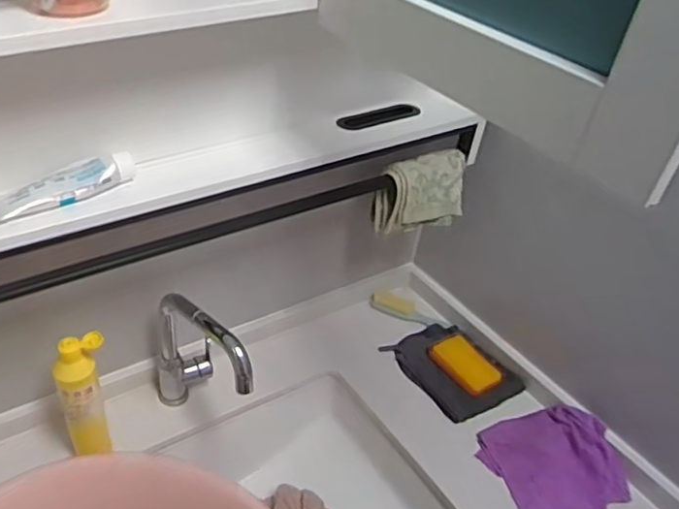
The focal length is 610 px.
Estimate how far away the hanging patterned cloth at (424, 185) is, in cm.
92.0
